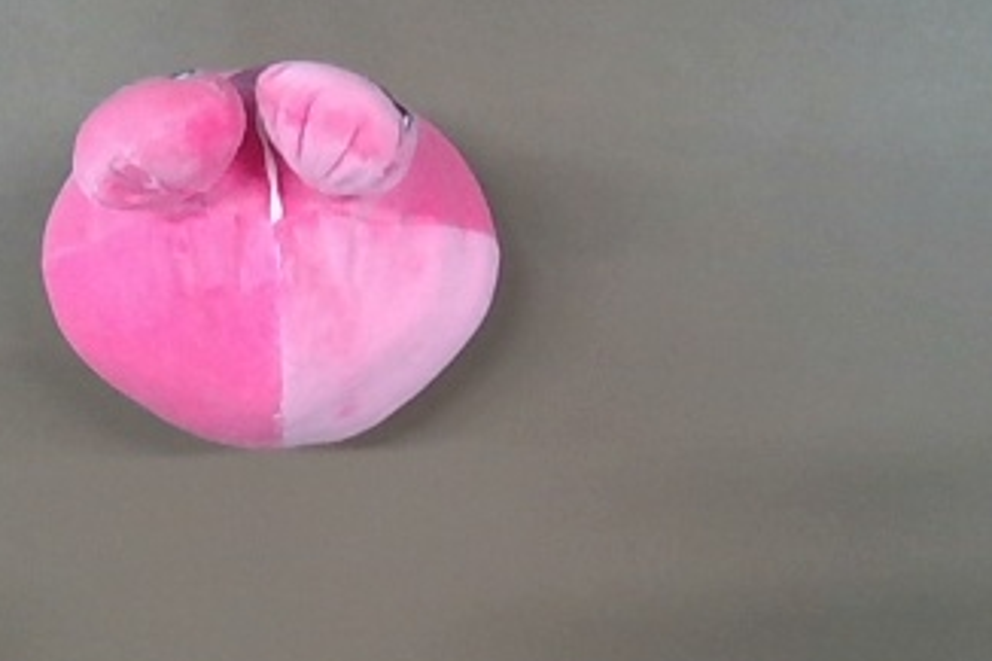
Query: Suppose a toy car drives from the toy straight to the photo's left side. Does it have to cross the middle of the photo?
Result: no
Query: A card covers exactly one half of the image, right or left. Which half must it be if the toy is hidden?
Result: left
